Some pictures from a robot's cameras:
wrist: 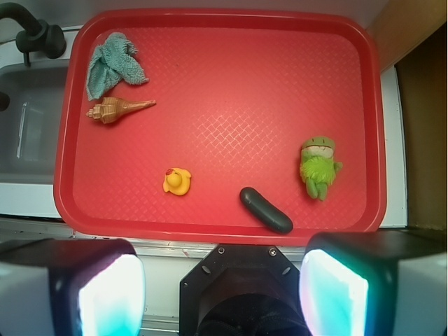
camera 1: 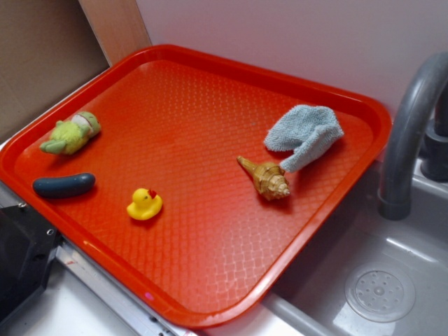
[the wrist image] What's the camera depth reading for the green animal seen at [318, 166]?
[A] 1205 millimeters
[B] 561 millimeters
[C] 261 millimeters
C
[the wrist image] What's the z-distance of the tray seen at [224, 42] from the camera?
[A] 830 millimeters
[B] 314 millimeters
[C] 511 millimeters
B
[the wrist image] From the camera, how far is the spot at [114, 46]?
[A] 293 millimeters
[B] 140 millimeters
A
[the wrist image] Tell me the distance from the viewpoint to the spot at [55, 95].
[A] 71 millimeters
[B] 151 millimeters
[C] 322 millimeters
C
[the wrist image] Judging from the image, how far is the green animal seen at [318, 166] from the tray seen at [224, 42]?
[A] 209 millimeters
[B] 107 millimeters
A
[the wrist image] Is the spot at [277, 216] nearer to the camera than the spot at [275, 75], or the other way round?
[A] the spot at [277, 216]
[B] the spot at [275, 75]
A
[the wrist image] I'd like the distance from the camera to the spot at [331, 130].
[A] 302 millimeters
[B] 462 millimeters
A
